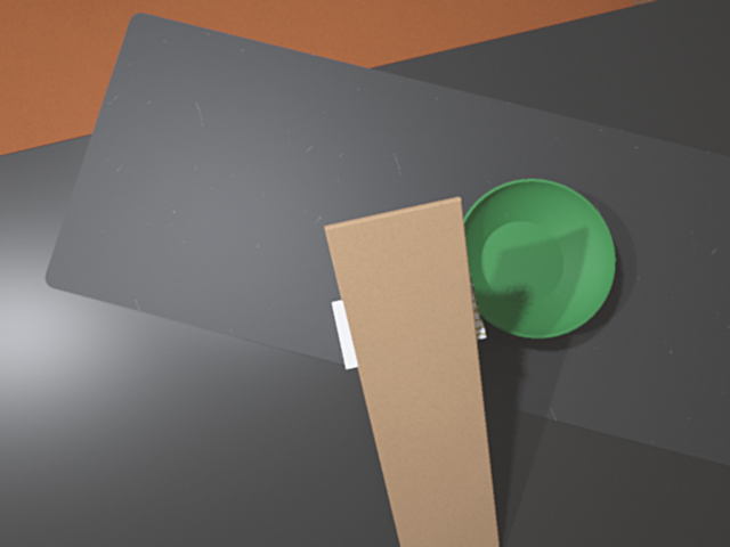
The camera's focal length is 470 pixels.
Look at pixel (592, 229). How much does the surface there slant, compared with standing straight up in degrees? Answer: ~37 degrees.
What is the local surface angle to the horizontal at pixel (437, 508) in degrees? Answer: ~30 degrees.
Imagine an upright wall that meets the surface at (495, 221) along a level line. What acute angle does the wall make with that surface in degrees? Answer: ~50 degrees.
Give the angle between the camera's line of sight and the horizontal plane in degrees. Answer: ~84 degrees.
